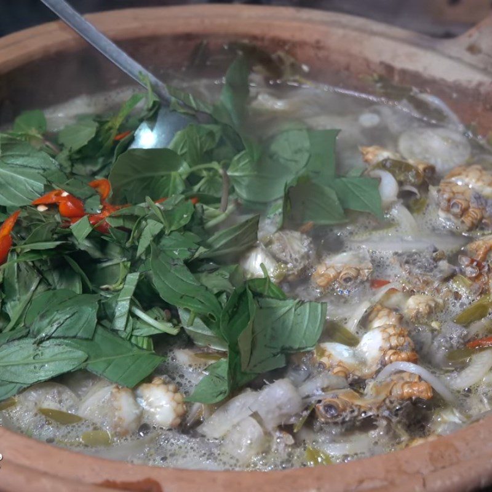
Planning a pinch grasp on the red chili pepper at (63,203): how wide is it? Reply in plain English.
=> The real width of the red chili pepper at (63,203) is roughly 1.1 centimeters.
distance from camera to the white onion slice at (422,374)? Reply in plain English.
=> The depth of the white onion slice at (422,374) is 41.0 centimeters.
